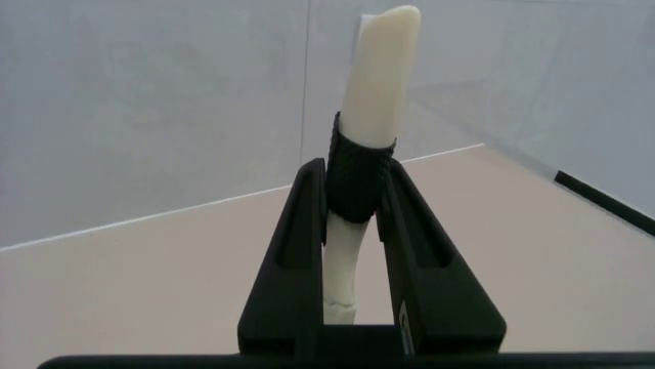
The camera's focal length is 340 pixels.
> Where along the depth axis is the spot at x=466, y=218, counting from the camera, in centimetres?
Around 73.9 centimetres.
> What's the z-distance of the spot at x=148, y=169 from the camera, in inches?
Around 23.3 inches.
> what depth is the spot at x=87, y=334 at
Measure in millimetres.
Around 442 millimetres.
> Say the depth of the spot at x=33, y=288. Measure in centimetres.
Around 48.9 centimetres.
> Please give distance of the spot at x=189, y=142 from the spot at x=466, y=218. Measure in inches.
Around 23.3 inches.
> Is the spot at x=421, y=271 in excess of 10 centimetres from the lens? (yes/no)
No.
